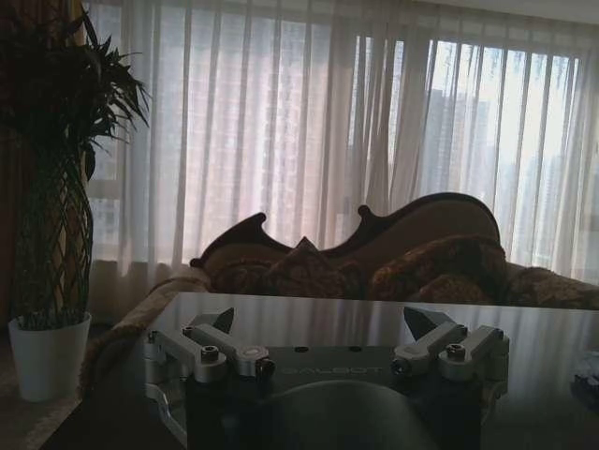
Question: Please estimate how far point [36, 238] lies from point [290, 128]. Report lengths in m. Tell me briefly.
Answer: approx 1.56 metres

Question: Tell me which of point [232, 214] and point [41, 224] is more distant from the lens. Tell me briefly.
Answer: Farther: point [232, 214]

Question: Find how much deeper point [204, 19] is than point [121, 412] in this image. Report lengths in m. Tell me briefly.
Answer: It's 2.03 metres deeper.

